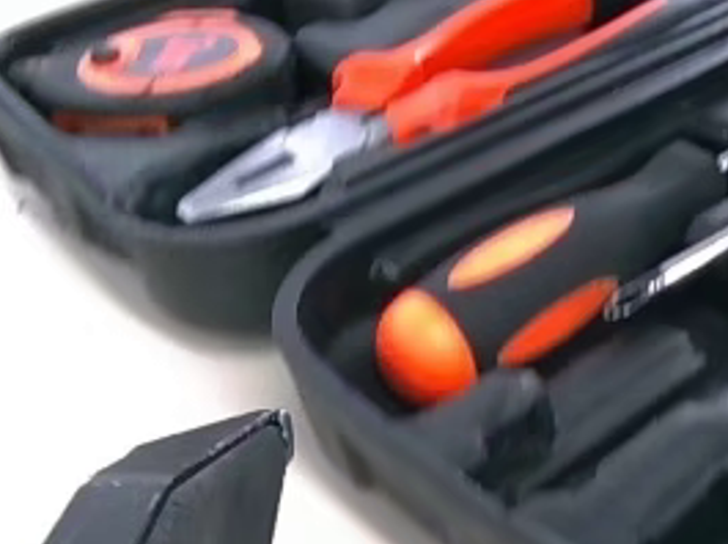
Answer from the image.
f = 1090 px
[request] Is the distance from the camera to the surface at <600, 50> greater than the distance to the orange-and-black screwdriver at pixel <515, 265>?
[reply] Yes.
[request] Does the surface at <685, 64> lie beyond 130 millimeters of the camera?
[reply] Yes.
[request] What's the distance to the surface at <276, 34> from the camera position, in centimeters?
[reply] 29.2
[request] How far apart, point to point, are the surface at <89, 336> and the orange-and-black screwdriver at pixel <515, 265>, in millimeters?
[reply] 91
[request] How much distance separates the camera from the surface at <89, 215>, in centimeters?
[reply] 24.7
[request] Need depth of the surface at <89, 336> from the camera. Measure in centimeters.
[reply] 23.4
